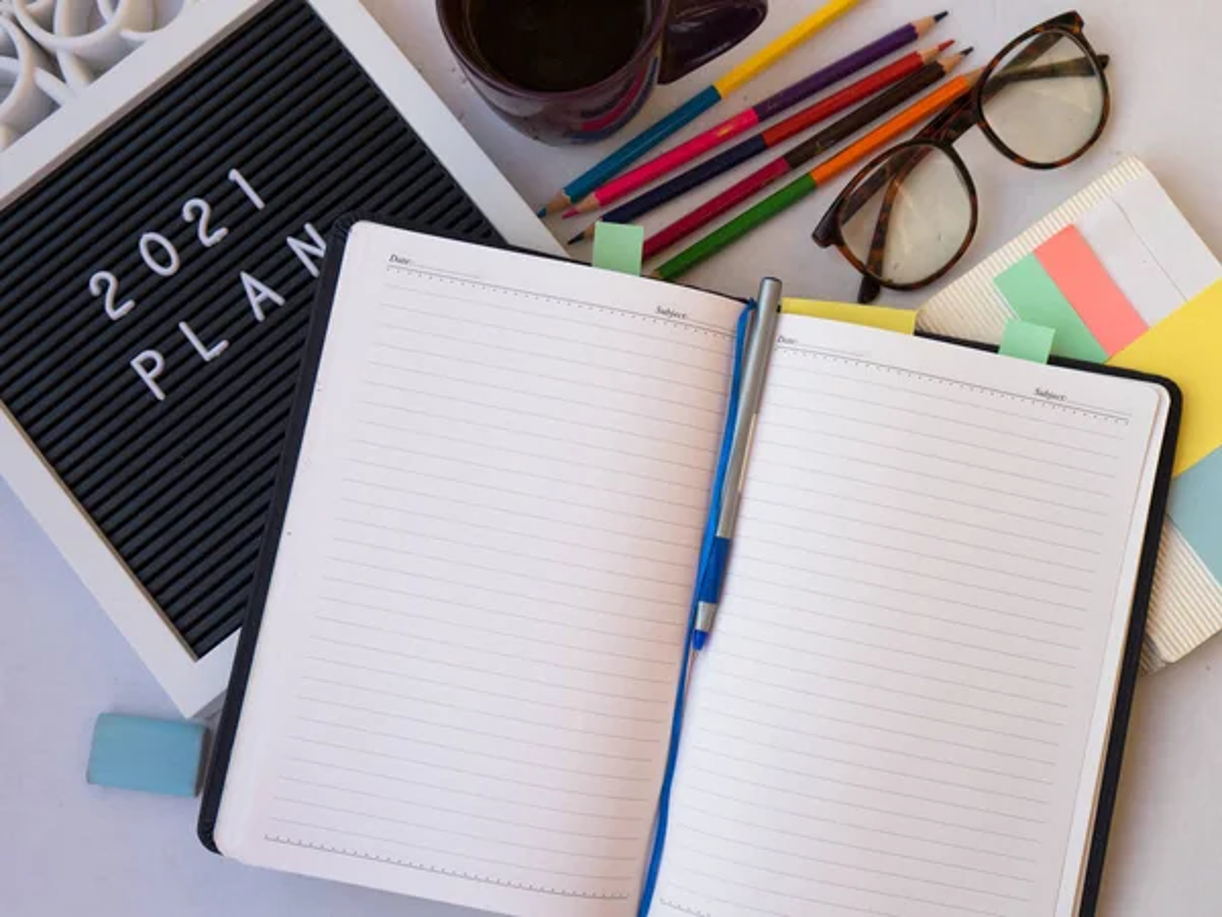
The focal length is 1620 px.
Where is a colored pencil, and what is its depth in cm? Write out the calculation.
Pixel: (756, 115)
Edges: (569, 212), (943, 13)
Apparent span = √((943 - 569)² + (212 - 13)²) = 424 px
Real span ≈ 17.3 cm
Distance from the camera = focal length × real span / apparent span = 1620 × 17.3 / 424 = 66.1 cm
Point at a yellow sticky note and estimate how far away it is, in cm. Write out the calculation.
Pixel: (854, 314)
Edges: (781, 304), (915, 322)
Apparent span = √((915 - 781)² + (322 - 304)²) = 135 px
Real span ≈ 5.0 cm
Distance from the camera = focal length × real span / apparent span = 1620 × 5.0 / 135 = 60.0 cm
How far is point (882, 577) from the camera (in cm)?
57.8
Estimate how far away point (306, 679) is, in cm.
58.0
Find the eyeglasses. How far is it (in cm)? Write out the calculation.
Pixel: (933, 178)
Edges: (852, 263), (1092, 49)
Apparent span = √((1092 - 852)² + (263 - 49)²) = 322 px
Real span ≈ 13.0 cm
Distance from the camera = focal length × real span / apparent span = 1620 × 13.0 / 322 = 65.4 cm
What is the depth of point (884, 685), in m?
0.576
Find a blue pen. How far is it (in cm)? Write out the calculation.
Pixel: (738, 457)
Edges: (697, 649), (774, 282)
Apparent span = √((774 - 697)² + (649 - 282)²) = 375 px
Real span ≈ 13.4 cm
Distance from the camera = focal length × real span / apparent span = 1620 × 13.4 / 375 = 57.9 cm
